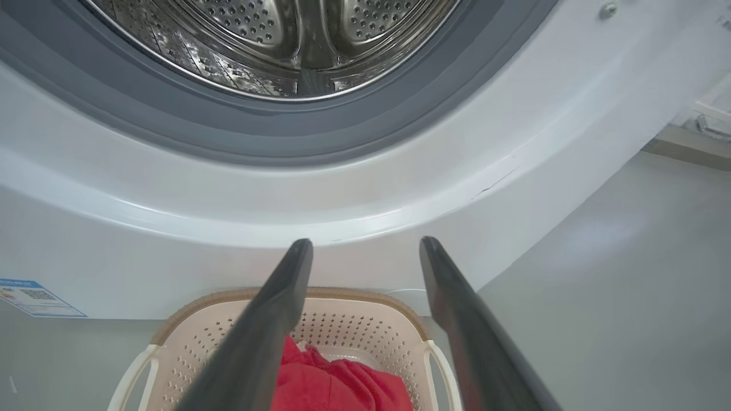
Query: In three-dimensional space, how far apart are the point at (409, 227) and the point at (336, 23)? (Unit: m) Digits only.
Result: 0.38
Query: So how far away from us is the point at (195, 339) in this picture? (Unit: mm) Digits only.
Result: 312
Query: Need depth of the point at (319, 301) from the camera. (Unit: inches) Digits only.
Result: 14
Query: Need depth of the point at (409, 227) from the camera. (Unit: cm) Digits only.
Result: 27
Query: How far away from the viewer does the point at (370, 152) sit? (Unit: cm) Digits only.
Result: 22
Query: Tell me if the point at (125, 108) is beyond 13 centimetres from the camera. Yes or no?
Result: yes
